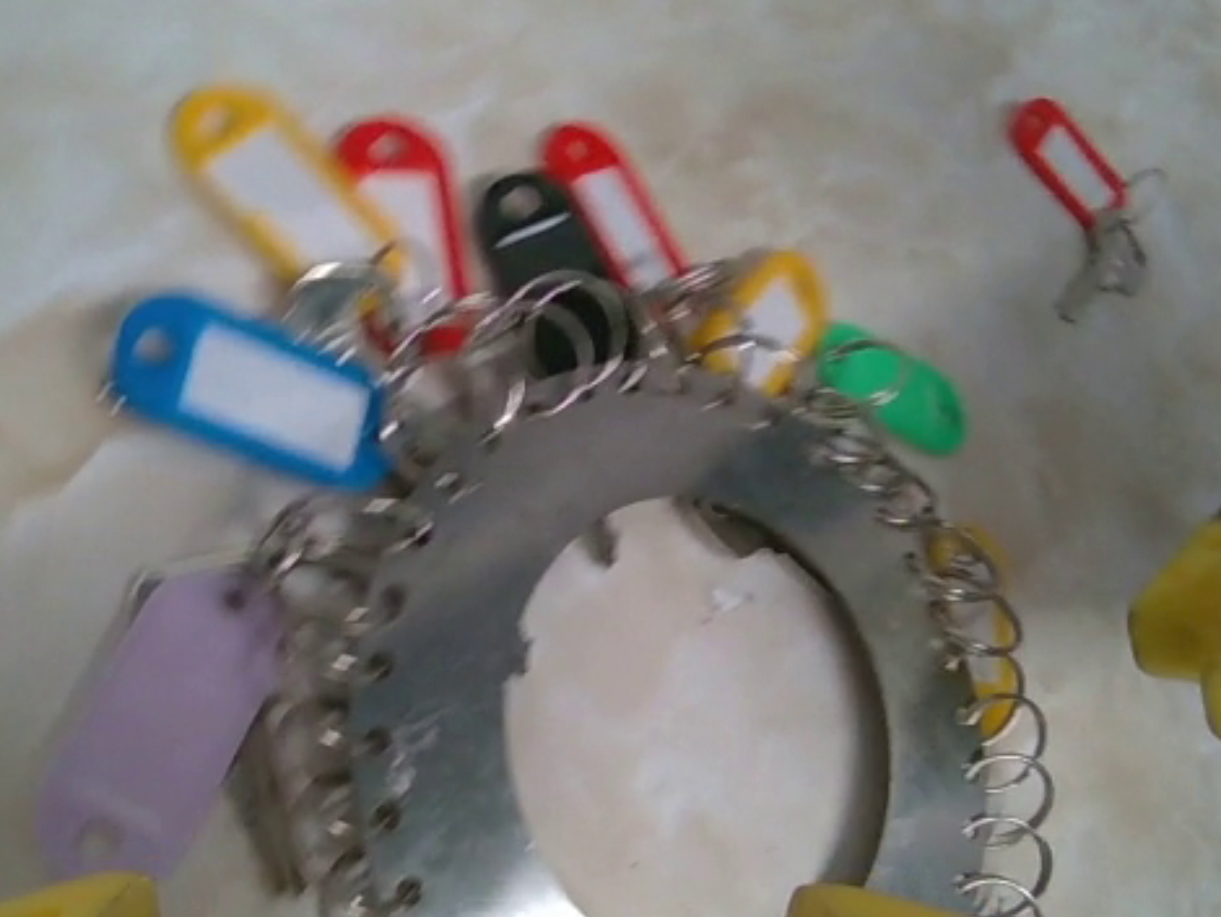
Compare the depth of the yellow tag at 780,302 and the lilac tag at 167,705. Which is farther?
yellow tag
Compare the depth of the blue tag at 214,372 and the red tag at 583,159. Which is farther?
red tag
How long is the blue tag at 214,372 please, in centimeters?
4.4
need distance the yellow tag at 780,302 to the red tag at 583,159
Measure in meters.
0.054
